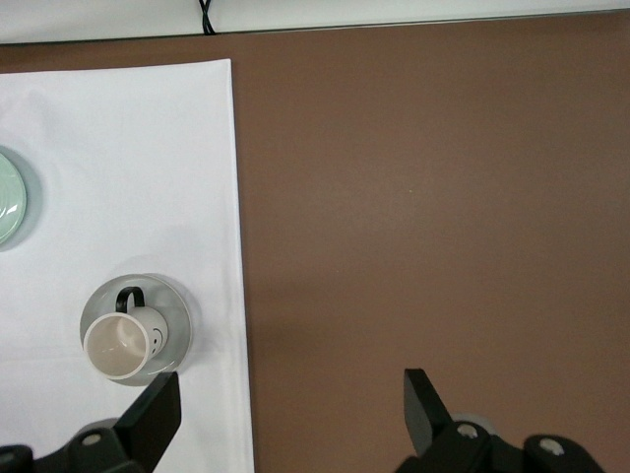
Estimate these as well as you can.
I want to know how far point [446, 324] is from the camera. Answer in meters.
about 0.619 meters
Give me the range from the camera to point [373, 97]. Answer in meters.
about 0.625 meters
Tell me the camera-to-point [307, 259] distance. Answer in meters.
about 0.626 meters
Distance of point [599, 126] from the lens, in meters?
about 0.615 meters
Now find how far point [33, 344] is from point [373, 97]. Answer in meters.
about 0.705 meters
